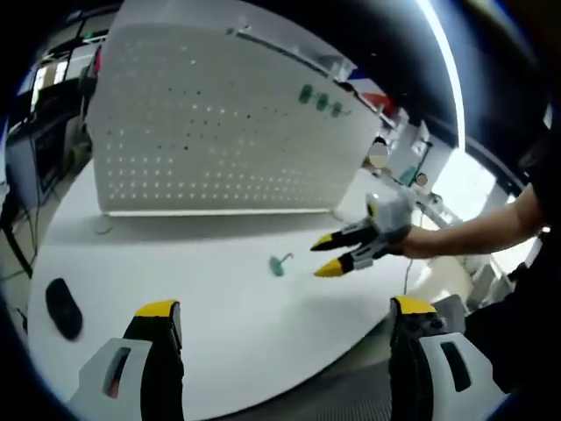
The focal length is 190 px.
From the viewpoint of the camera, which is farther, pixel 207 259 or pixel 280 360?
pixel 207 259

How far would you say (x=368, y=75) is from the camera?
3033 millimetres

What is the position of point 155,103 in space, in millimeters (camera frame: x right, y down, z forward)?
(-206, -177, 208)

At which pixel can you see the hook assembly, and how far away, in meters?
(280, 263), 0.364 meters

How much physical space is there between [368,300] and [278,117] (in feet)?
1.450

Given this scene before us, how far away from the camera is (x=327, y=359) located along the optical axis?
22.5cm

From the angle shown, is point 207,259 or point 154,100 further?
point 207,259

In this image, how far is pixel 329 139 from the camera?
1.451ft

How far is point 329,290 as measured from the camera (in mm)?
353

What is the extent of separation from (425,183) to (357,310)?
5394mm

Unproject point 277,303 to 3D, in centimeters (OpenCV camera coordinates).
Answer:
(-1.0, 15.1, 29.2)

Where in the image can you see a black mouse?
[63, 307]

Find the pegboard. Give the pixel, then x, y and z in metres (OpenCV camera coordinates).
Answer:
(219, 123), at (-0.115, -0.163, 0.292)

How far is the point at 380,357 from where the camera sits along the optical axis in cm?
24.0

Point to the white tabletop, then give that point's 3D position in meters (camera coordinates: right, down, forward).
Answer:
(175, 263), at (-0.186, 0.085, 0.275)

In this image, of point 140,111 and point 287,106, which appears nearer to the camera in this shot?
point 140,111

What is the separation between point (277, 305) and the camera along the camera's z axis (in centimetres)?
28.8

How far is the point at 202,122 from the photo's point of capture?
10.84 inches

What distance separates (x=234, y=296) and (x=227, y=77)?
1.194 ft

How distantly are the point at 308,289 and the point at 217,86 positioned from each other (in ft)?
1.330

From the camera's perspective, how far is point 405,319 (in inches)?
2.75
